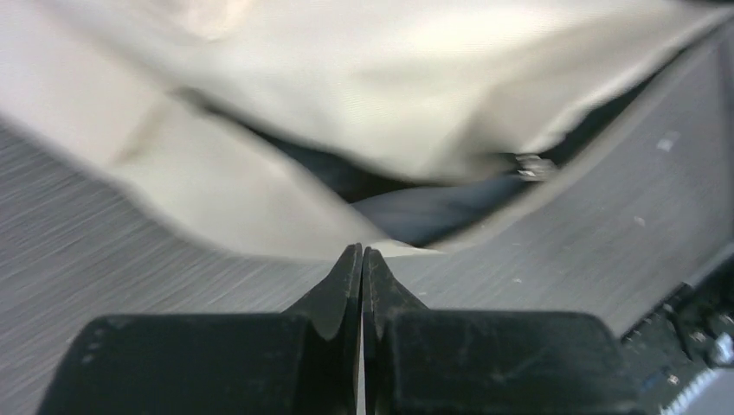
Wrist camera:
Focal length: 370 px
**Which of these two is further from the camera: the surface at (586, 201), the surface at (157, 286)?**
The surface at (586, 201), by depth.

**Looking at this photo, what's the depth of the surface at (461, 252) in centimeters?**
Roughly 31.6cm.

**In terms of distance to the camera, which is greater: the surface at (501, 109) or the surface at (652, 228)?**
The surface at (652, 228).

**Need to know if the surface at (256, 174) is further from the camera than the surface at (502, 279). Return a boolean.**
false

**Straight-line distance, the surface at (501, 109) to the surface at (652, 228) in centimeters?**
Around 31.6cm.

